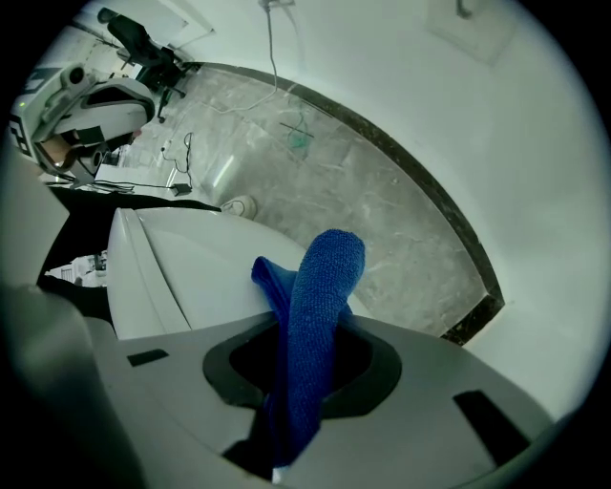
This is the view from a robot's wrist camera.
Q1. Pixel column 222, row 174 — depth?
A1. 57.5 cm

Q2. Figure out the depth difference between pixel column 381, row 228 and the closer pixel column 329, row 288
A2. 32.6 cm

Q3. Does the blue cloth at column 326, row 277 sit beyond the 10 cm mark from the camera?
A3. No

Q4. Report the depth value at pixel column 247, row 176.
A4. 53.1 cm

